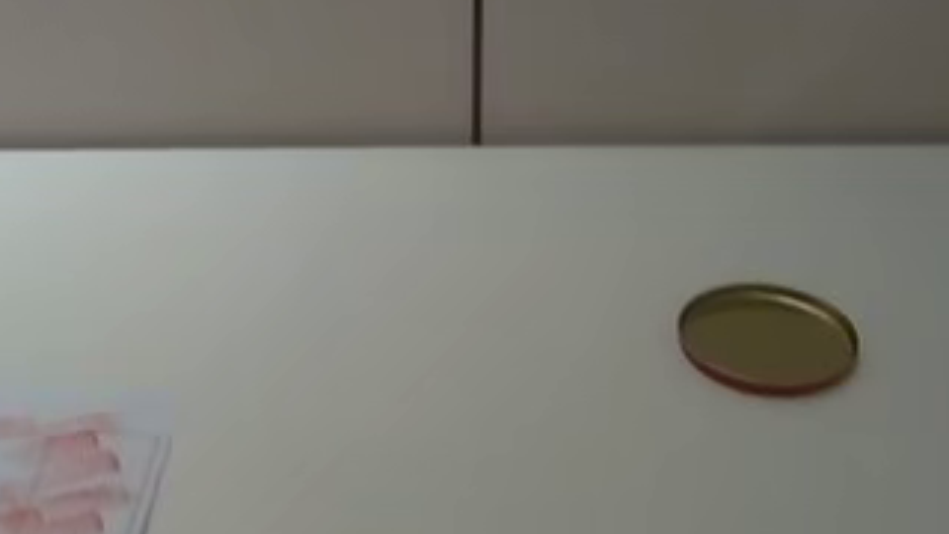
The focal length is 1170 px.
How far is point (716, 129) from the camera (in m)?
0.58
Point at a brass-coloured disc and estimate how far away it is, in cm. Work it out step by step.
Position in the image: (769, 339)
Endpoints: (682, 330), (858, 349)
Size in the image = sqrt((858 - 682)**2 + (349 - 330)**2) = 177 px
Actual size ~ 6.9 cm
Depth = focal length * actual size / size in the image = 1170 * 6.9 / 177 = 45.6 cm
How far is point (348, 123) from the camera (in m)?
0.59
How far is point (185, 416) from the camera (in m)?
0.44
